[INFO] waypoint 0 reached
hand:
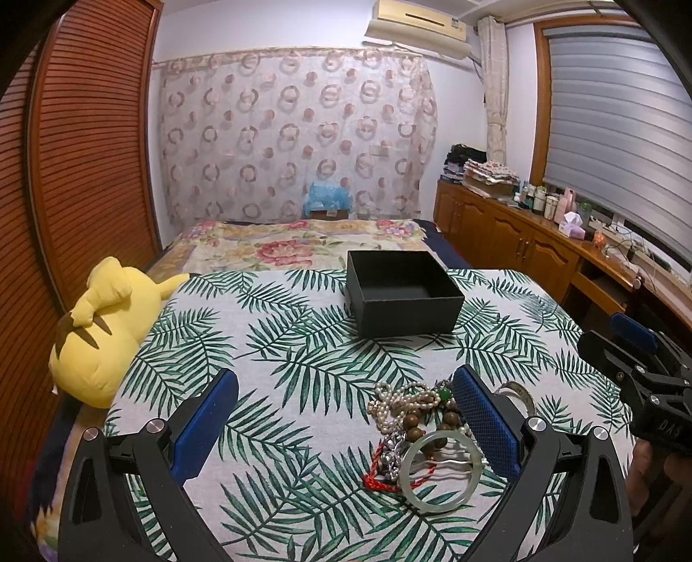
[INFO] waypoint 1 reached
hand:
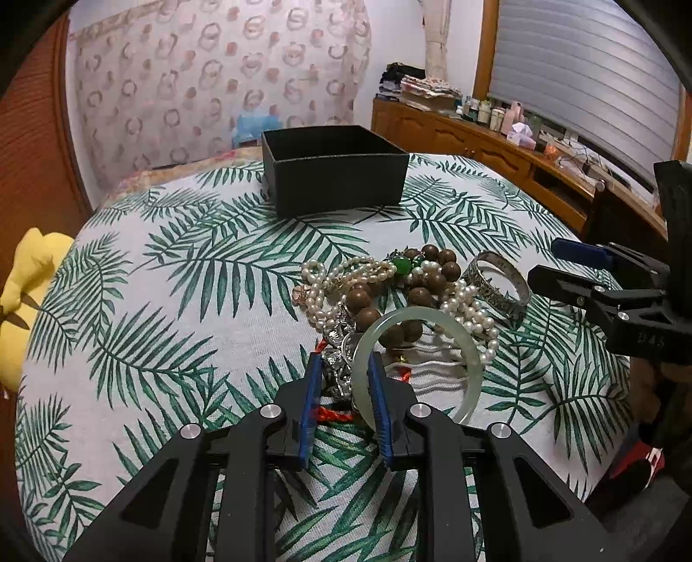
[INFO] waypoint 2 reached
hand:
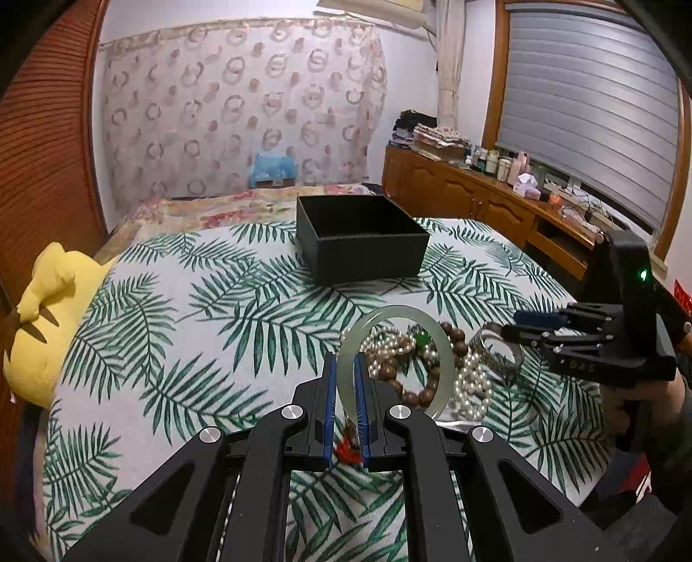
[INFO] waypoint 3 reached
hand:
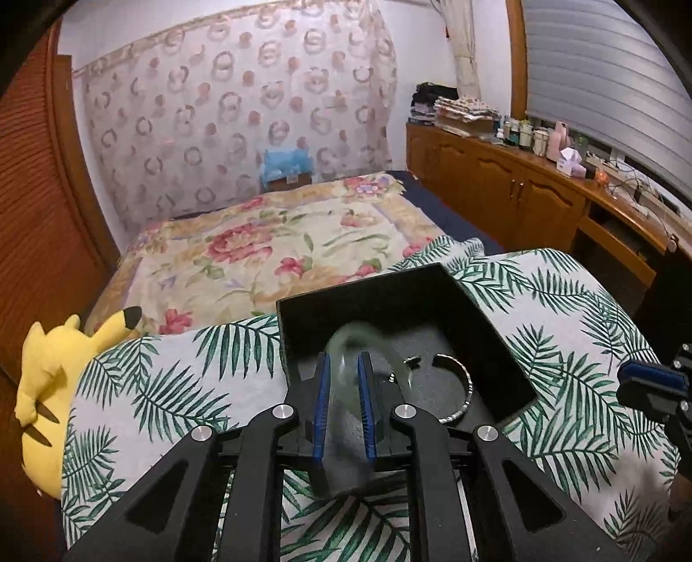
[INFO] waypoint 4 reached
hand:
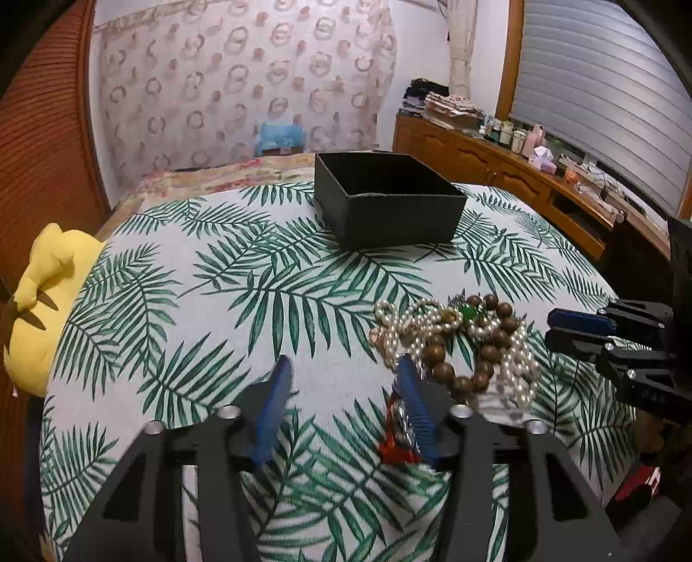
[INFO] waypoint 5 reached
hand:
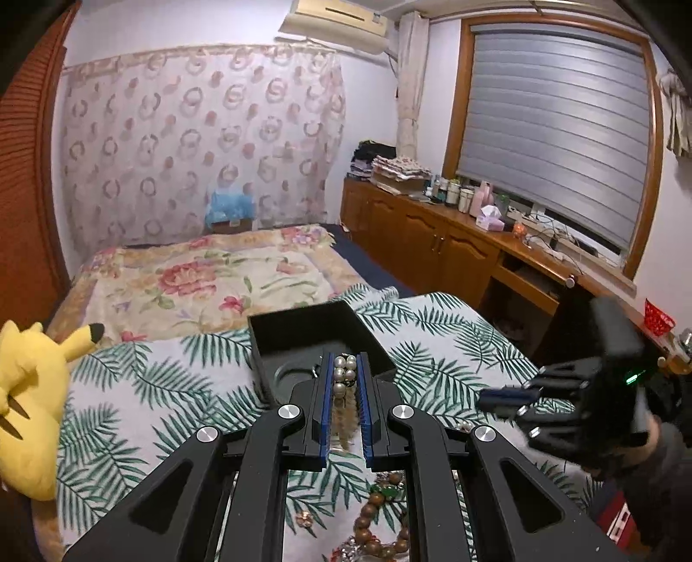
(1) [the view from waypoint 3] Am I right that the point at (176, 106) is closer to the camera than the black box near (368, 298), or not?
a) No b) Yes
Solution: a
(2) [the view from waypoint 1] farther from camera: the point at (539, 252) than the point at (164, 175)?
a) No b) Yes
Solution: a
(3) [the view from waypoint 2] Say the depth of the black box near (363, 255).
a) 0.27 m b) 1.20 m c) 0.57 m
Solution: a
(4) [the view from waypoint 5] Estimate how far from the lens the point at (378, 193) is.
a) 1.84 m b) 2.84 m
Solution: a
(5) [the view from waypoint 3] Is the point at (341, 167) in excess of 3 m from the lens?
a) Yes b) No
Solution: b
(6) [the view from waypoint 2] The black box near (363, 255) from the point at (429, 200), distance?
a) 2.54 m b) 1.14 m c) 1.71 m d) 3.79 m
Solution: c
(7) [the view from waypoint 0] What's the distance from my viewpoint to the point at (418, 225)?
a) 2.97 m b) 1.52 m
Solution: b
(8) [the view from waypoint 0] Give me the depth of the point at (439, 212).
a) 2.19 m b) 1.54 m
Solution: a
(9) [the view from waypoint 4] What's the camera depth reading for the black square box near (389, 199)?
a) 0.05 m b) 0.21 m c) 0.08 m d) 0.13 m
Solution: b
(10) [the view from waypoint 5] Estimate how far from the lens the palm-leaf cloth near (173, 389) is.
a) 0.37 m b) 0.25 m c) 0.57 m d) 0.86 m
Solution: b
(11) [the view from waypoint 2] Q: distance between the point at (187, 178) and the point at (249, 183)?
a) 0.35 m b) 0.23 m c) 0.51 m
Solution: c
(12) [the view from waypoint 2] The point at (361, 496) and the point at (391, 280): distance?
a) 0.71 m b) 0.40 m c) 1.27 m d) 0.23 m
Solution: d
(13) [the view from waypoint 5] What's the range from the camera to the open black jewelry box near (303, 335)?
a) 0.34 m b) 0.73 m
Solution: a
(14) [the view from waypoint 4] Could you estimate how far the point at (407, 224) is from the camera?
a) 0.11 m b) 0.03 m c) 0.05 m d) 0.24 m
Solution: d
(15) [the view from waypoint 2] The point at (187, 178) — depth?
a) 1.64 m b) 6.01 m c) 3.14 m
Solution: a
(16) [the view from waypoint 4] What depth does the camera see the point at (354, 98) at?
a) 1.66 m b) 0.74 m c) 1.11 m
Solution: a
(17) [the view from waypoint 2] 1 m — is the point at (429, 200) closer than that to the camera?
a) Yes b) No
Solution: b
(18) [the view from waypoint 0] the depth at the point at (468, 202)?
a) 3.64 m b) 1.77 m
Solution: b
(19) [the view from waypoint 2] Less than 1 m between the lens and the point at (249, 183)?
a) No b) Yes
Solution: a
